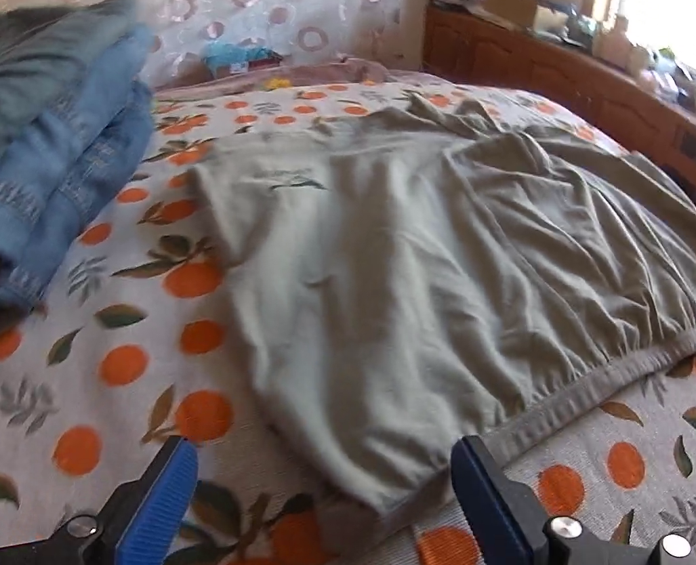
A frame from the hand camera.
Which is closest to the camera between pixel (28, 116) and pixel (336, 8)? Pixel (28, 116)
Is it pixel (402, 234) or pixel (551, 33) that's closer to the camera? Pixel (402, 234)
Compute the depth of pixel (367, 27) in camera coordinates. Round it. Spell it out. Six feet
Which object has the greater depth, pixel (609, 44) or pixel (379, 243)? Pixel (609, 44)
